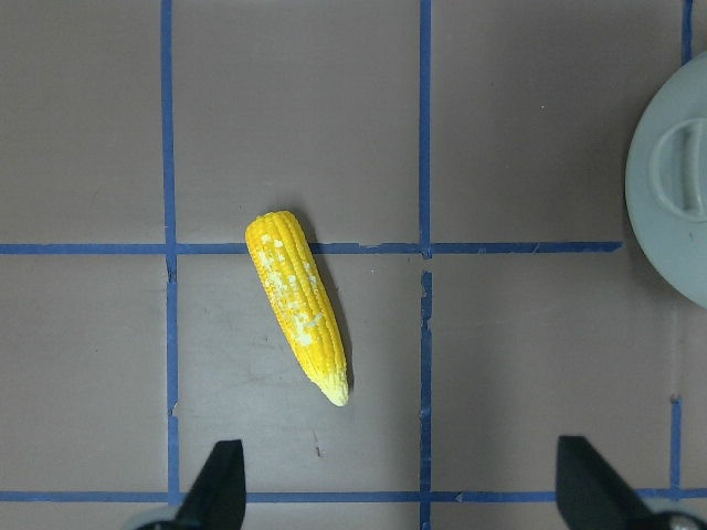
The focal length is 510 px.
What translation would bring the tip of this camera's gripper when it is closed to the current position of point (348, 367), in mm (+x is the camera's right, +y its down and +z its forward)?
(-20, 38, 327)

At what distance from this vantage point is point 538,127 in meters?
0.478

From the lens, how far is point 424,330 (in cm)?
48.6

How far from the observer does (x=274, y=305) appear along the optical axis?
449 mm

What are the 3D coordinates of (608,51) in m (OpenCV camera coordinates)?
(0.234, -0.201, 0.475)

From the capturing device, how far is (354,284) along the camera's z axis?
48.5 centimetres

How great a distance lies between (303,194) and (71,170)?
0.218m

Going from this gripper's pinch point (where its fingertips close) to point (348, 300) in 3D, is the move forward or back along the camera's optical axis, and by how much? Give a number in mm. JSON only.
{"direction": "forward", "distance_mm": 325}

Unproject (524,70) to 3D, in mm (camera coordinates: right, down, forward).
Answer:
(156, -183, 476)

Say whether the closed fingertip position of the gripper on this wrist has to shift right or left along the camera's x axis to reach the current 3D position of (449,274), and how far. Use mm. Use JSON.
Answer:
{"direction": "right", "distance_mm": 75}

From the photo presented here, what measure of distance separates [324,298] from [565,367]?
23.9cm

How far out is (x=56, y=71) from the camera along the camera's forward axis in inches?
18.69

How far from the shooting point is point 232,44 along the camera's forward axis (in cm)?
47.4

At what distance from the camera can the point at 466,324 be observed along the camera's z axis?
48.5cm

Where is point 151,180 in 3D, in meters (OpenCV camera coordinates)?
(-0.191, -0.081, 0.480)

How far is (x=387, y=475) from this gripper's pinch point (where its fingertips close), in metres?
0.360

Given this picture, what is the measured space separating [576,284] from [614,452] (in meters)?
0.166

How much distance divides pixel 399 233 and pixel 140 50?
294 mm

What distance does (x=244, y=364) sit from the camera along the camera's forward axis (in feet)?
1.599

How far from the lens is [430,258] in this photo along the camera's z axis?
0.483 m

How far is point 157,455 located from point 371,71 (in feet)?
1.365

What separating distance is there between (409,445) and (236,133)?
33.7cm
